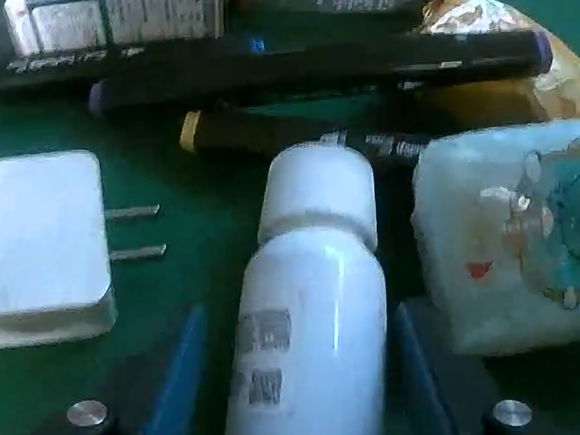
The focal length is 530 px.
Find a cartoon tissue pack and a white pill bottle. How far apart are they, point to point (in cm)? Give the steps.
Cartoon tissue pack: at (552, 233), depth ≈ 11.6 cm
White pill bottle: at (303, 419), depth ≈ 9.3 cm
Offset across the image ≈ 6.8 cm
Depth offset = 11.6 - 9.3 = 2.3 cm
Total distance = √(offset across the image² + depth offset²) = √(6.8² + 2.3²) = 7.2 cm
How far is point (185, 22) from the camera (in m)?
0.173
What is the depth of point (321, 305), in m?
0.105
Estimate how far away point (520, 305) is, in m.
0.117
